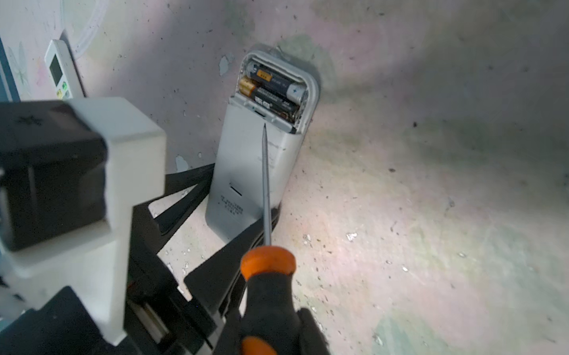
- What's the distance from my viewpoint to the spot at pixel (296, 173)?
A. 55 millimeters B. 98 millimeters C. 175 millimeters
- C
- What's the distance from my viewpoint to the spot at pixel (287, 23)?
A. 73 millimeters B. 154 millimeters C. 35 millimeters
- B
- What's the distance from my viewpoint to the spot at pixel (552, 135)?
A. 316 millimeters B. 185 millimeters C. 108 millimeters D. 63 millimeters
- C
- What's the distance from my viewpoint to the spot at pixel (107, 296)?
A. 104 millimeters B. 50 millimeters C. 25 millimeters
- A
- What's the distance from my viewpoint to the spot at pixel (32, 133)?
A. 49 millimeters B. 69 millimeters
- B
- What's the distance from my viewpoint to the spot at pixel (67, 74)?
A. 148 millimeters B. 310 millimeters C. 1352 millimeters D. 647 millimeters
- B
- Let me know the depth of the spot at pixel (193, 320).
A. 68 millimeters B. 136 millimeters C. 273 millimeters D. 548 millimeters
- B
- Straight-line distance, the spot at pixel (193, 320) to the spot at pixel (287, 23)?
A. 160 millimeters B. 75 millimeters
- A
